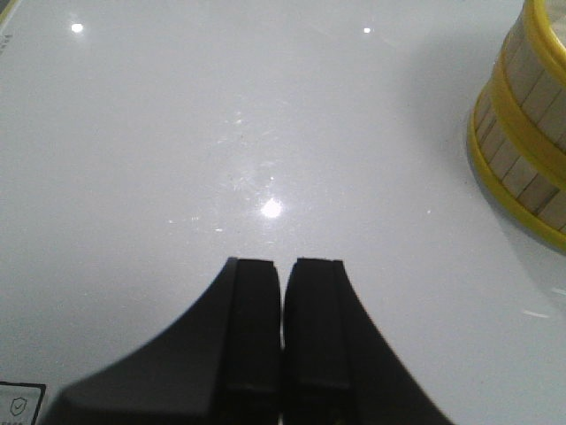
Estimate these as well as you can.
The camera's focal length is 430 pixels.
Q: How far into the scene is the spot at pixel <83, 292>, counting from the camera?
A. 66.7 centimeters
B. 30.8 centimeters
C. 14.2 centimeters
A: B
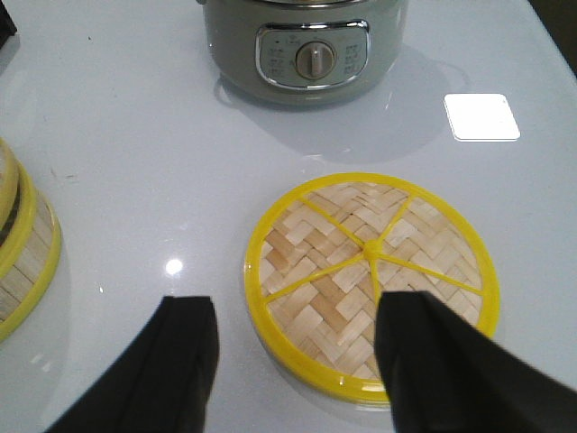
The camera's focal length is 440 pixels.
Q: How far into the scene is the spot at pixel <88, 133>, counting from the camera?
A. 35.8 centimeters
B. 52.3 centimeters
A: B
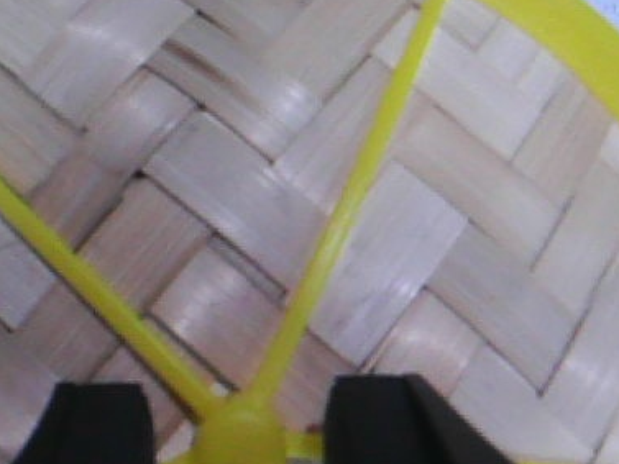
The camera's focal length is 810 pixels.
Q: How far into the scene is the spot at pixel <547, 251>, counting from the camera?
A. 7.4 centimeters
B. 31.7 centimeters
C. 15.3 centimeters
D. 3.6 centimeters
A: C
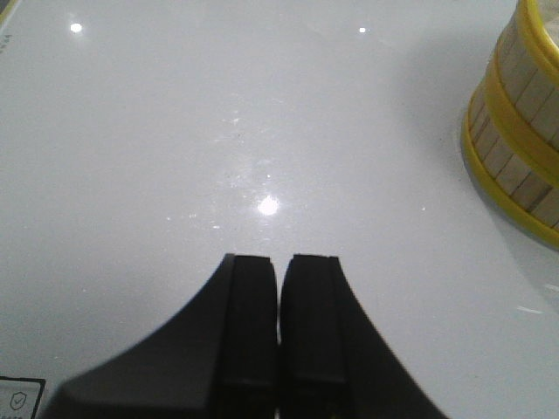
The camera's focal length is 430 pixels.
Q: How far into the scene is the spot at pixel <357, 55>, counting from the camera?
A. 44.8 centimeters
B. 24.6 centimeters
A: A
